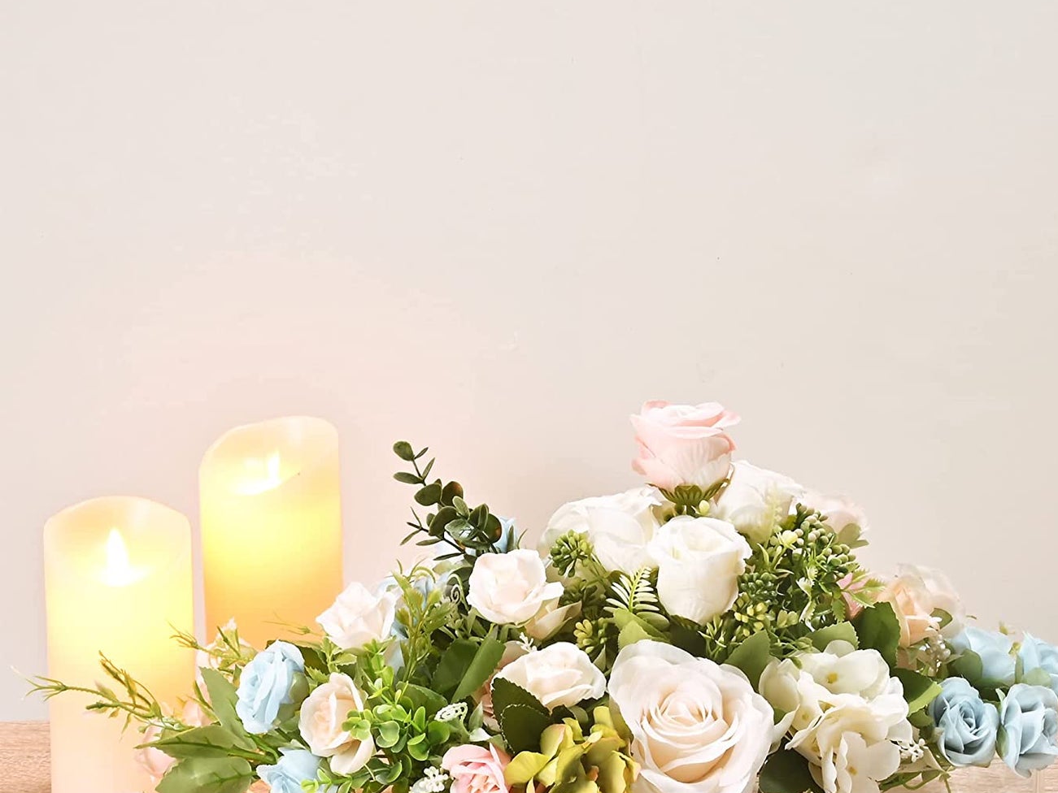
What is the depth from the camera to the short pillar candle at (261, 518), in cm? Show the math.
Opposite edges: (254, 423), (261, 648)
True size across the view ≈ 11.2 cm
Apparent size = sqrt((261 - 254)^2 + (648 - 423)^2) = 225 px
Focal length ≈ 2760 px
Depth = focal length * true size / apparent size = 2760 * 11.2 / 225 = 137.4 cm
